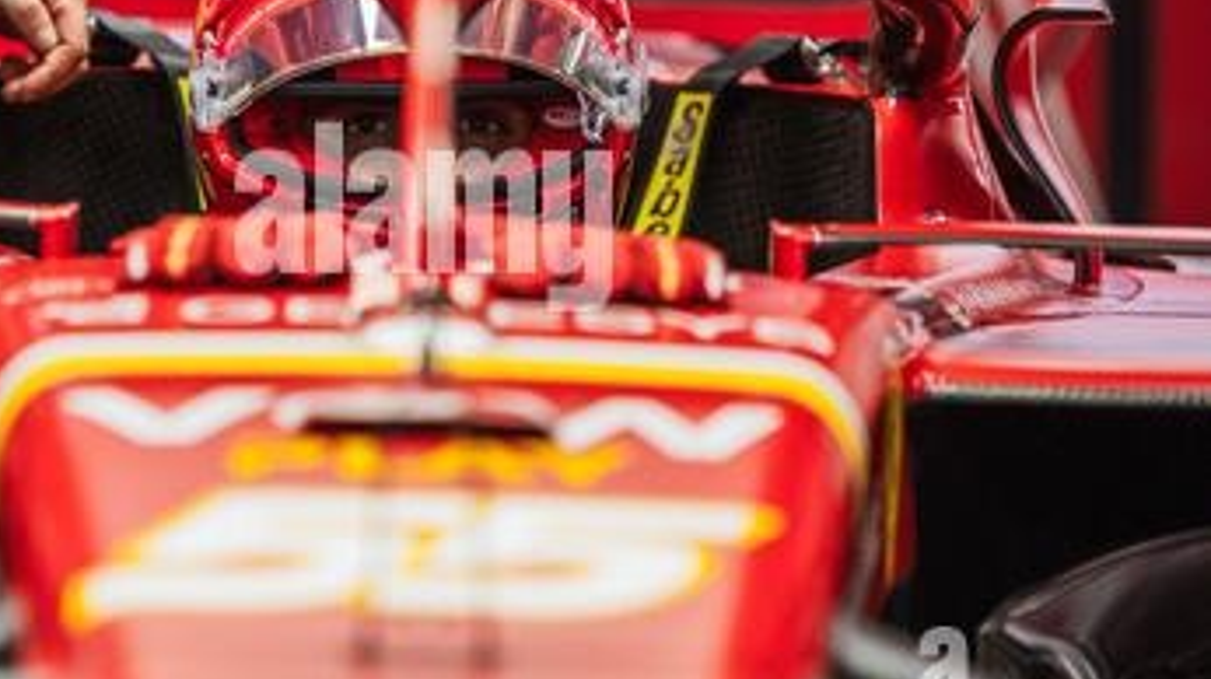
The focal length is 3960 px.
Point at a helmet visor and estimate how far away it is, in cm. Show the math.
Location: (376, 33)
Opposite edges: (208, 50), (635, 57)
Size in the image = sqrt((635 - 208)^2 + (57 - 50)^2) = 427 px
Physical size: about 24.3 cm
Depth = focal length * physical size / size in the image = 3960 * 24.3 / 427 = 225.4 cm
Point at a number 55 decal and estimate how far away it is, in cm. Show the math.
Location: (421, 558)
Opposite edges: (71, 586), (778, 530)
Size in the image = sqrt((778 - 71)^2 + (586 - 530)^2) = 709 px
Physical size: about 28.6 cm
Depth = focal length * physical size / size in the image = 3960 * 28.6 / 709 = 159.7 cm
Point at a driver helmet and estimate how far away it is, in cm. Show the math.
Location: (355, 75)
Opposite edges: (190, 82), (645, 96)
Size in the image = sqrt((645 - 190)^2 + (96 - 82)^2) = 455 px
Physical size: about 26.3 cm
Depth = focal length * physical size / size in the image = 3960 * 26.3 / 455 = 228.9 cm
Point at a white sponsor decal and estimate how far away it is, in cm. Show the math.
Location: (568, 425)
Opposite edges: (64, 404), (778, 425)
Size in the image = sqrt((778 - 64)^2 + (425 - 404)^2) = 714 px
Physical size: about 29.9 cm
Depth = focal length * physical size / size in the image = 3960 * 29.9 / 714 = 165.8 cm
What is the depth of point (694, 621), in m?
1.589
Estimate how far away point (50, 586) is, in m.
1.618
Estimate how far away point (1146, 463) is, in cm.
194.3
